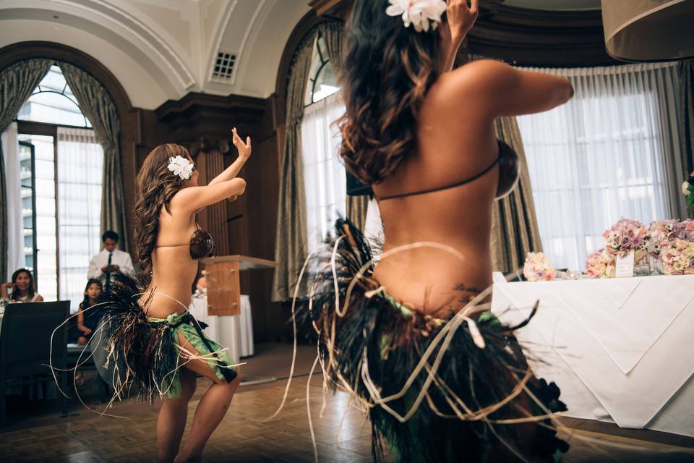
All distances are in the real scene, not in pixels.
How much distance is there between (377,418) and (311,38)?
7259 mm

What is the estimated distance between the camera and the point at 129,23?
8008 mm

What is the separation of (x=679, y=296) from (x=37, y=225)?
7737mm

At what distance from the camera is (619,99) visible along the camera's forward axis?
273 inches

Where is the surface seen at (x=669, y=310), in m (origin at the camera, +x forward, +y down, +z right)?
(2.76, 0.37, 1.51)

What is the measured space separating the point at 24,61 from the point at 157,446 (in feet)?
21.9

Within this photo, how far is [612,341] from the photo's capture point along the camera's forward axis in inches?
117

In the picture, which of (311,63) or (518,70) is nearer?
(518,70)

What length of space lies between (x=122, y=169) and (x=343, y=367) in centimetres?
796

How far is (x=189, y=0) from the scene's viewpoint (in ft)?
27.1

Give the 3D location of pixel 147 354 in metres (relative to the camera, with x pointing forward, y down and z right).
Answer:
(2.43, 0.51, -0.83)

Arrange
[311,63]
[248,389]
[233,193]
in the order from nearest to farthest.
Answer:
[233,193]
[248,389]
[311,63]

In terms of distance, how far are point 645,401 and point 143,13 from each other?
25.2 ft

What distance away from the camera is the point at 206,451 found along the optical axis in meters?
2.99

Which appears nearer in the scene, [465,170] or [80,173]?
[465,170]

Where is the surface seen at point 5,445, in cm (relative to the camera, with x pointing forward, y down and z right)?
(340, 124, -198)

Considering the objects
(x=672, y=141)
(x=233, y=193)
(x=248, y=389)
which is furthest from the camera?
(x=672, y=141)

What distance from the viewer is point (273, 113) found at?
28.3 feet

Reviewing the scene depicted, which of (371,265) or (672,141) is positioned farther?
(672,141)

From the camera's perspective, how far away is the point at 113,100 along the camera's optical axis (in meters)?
8.54

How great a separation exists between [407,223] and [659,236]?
7.60 ft

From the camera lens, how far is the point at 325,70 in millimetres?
7930

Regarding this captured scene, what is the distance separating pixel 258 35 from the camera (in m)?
8.20
